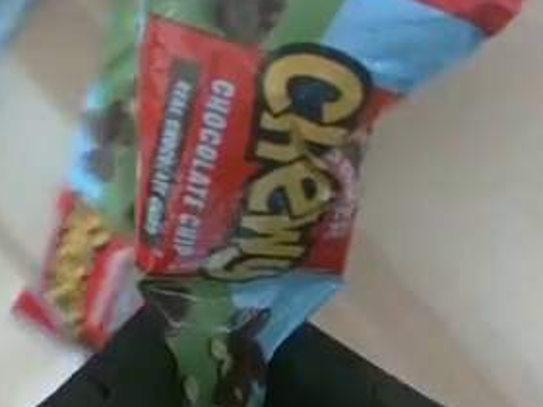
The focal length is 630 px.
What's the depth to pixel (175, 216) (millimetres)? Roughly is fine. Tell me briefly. Somewhere near 79 millimeters.
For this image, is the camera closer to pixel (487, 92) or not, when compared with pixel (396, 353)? Yes
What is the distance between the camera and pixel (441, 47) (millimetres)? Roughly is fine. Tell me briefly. About 74 millimeters from the camera.
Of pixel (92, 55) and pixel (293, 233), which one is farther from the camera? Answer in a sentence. That would be pixel (92, 55).
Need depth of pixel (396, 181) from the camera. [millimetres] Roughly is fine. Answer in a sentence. The depth is 132 millimeters.
